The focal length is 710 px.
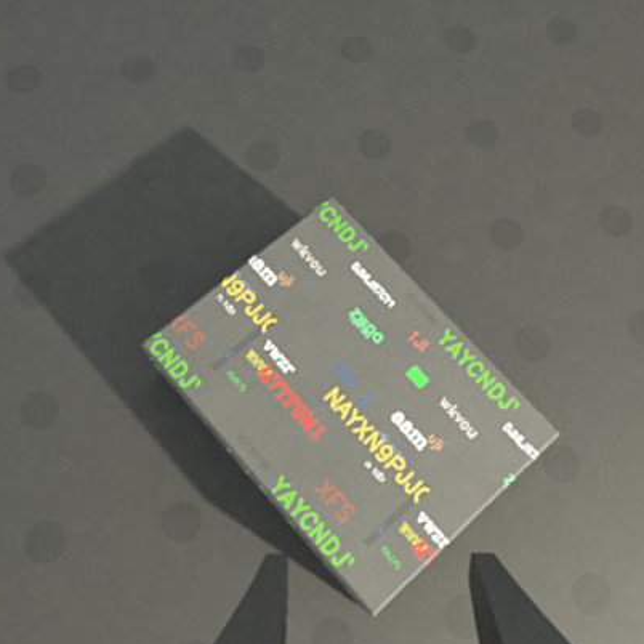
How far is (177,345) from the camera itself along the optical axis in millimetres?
195

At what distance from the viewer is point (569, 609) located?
0.207 m

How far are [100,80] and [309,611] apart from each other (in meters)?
0.189

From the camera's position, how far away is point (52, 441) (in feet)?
0.701

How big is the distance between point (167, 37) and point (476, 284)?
140 mm

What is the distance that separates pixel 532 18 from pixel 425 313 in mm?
140

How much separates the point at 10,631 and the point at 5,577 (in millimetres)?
15

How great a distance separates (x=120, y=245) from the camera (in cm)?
23.4

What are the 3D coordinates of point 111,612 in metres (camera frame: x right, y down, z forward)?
(-0.060, 0.082, 0.200)

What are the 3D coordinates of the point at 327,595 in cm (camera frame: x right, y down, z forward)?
(0.2, 7.9, 20.5)

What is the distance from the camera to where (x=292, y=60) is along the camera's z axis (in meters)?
0.259

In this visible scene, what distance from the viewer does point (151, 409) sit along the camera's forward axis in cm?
21.8

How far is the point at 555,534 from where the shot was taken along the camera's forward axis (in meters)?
0.213

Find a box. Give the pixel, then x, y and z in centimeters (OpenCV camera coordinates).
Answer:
(350, 401), at (0.8, 2.2, 19.2)

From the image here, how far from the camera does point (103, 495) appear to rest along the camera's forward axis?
0.688 ft

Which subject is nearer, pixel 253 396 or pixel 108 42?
pixel 253 396
